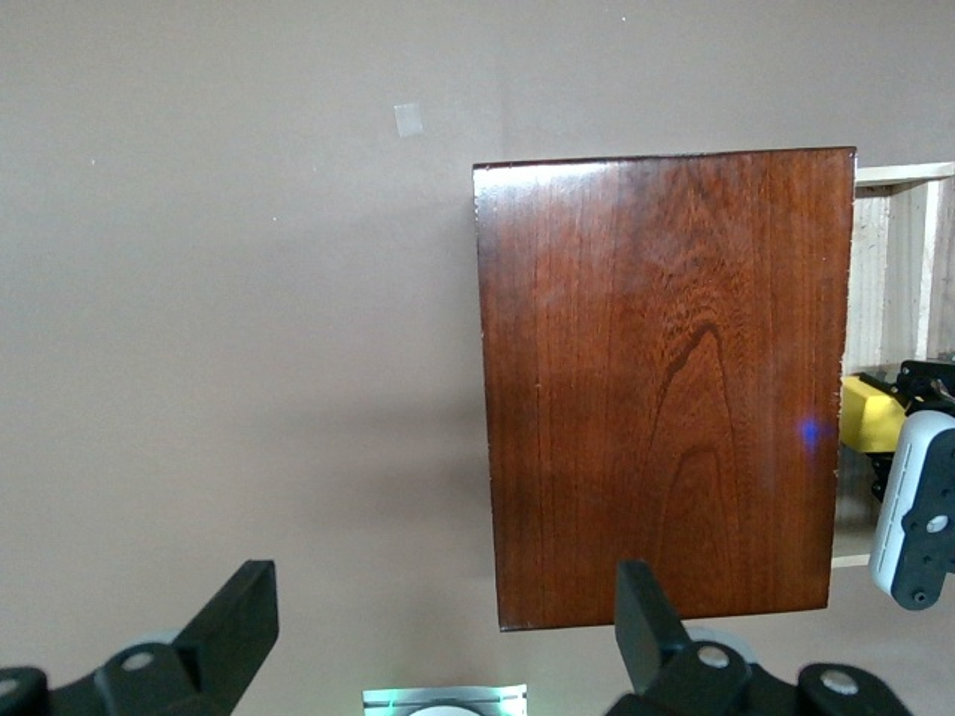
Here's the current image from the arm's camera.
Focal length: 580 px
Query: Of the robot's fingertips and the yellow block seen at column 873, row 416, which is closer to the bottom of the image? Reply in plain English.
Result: The robot's fingertips are closer to the bottom edge than the yellow block seen at column 873, row 416.
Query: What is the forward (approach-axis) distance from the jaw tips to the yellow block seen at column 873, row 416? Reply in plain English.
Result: Ignoring sideways offset, the yellow block seen at column 873, row 416 is ahead of the fingertips along the gripper's pointing direction by 27.1cm.
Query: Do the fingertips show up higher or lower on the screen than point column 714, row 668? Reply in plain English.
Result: In the image, the fingertips appear higher than point column 714, row 668.
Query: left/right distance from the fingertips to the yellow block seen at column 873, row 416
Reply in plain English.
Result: For the fingers to line up with the yellow block seen at column 873, row 416, the hand should shift 30.6cm right.
